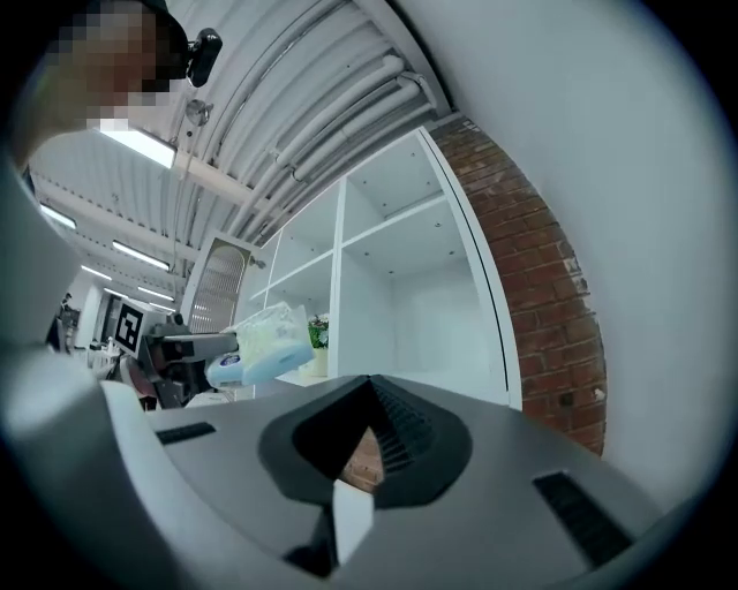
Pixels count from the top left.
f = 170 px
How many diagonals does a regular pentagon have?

A regular pentagon has five diagonals.

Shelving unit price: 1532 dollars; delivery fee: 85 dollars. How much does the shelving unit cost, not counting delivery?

The shelving unit costs 1532 dollars.

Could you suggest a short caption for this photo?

Robot gripper facing white shelves

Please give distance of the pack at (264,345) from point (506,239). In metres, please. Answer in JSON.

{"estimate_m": 0.678}

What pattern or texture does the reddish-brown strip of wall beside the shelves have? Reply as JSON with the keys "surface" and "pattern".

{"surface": "wall", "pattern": "brick"}

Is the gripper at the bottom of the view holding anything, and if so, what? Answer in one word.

Nothing

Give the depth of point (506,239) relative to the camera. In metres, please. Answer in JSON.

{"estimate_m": 0.467}

